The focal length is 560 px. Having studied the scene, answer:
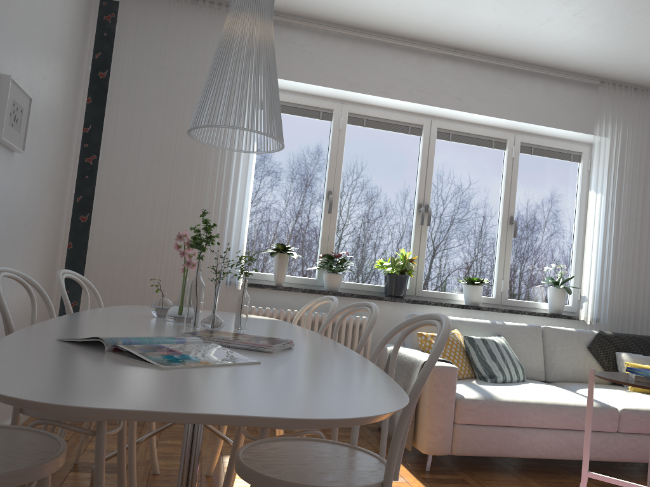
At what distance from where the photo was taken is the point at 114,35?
12.8ft

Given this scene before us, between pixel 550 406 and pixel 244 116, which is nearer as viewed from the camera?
pixel 244 116

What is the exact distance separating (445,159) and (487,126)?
0.46 m

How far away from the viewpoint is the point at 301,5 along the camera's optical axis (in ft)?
12.9

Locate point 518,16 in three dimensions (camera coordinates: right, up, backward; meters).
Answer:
(1.30, 1.60, -3.80)

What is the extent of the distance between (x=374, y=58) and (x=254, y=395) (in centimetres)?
382

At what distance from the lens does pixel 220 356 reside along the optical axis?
1250 millimetres

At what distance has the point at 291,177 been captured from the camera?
4.38 m

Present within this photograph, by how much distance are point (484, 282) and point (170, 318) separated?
2.95m

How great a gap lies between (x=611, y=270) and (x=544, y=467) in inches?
75.8

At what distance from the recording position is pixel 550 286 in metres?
4.83

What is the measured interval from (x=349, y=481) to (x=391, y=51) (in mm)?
3685

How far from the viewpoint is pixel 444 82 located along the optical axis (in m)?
4.41

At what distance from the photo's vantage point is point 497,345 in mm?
3738

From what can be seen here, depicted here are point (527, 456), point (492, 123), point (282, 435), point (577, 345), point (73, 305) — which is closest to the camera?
point (282, 435)

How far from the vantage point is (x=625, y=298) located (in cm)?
459

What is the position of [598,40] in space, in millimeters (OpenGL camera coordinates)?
(1946, 1519, -4008)

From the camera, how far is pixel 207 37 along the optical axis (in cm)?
395

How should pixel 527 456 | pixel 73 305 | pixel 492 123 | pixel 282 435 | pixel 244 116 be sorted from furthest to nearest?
pixel 492 123
pixel 73 305
pixel 527 456
pixel 282 435
pixel 244 116

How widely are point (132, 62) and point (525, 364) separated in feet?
11.3

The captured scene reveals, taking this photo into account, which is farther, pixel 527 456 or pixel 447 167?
pixel 447 167

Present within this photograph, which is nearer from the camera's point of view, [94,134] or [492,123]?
[94,134]

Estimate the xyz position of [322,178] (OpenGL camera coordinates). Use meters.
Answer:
(-0.02, 0.59, -4.43)
